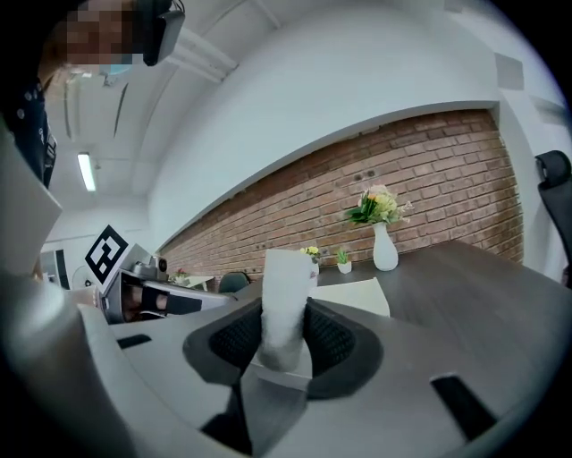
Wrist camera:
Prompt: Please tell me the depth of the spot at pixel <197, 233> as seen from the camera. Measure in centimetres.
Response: About 142.7 cm

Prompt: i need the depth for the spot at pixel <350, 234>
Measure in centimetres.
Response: About 67.4 cm

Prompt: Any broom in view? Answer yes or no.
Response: No

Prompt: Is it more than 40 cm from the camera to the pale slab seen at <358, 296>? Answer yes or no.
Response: No

